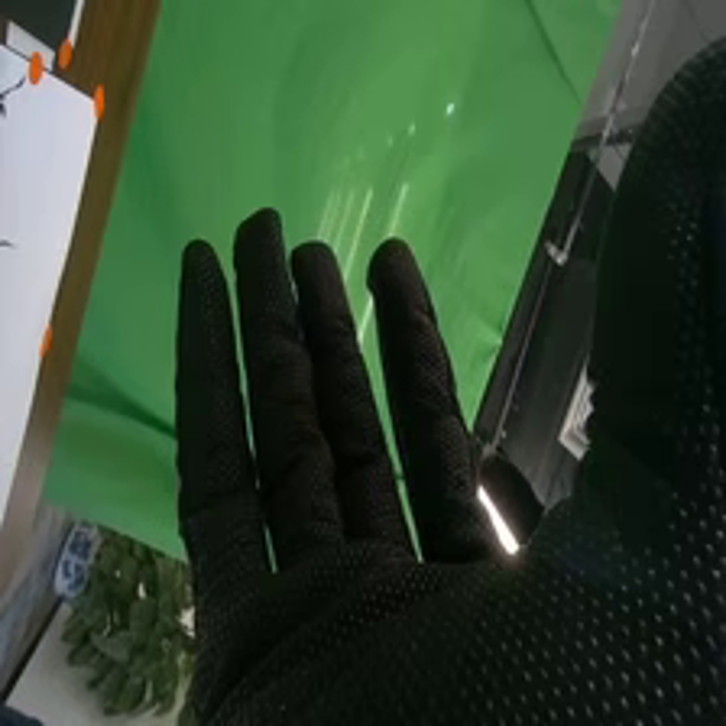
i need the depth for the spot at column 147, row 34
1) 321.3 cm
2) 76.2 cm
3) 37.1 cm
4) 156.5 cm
3
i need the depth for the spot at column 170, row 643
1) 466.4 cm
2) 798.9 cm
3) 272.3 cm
3
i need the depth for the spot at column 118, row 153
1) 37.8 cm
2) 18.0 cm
1
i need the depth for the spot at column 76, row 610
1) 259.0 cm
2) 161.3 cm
1
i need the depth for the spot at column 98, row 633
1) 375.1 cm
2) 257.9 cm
2
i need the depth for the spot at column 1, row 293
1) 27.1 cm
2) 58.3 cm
1
